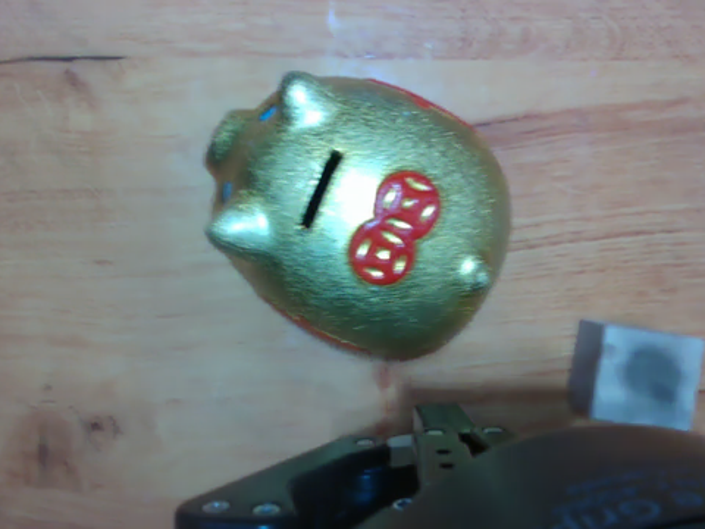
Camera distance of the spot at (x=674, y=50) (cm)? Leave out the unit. 39.7
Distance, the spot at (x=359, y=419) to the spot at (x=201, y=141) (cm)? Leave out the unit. 19.7
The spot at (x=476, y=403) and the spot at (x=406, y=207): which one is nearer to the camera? spot at (x=406, y=207)
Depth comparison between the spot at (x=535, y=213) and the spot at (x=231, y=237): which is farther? spot at (x=535, y=213)
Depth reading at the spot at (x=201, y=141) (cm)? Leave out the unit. 41.0
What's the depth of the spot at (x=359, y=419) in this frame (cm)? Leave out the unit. 40.8
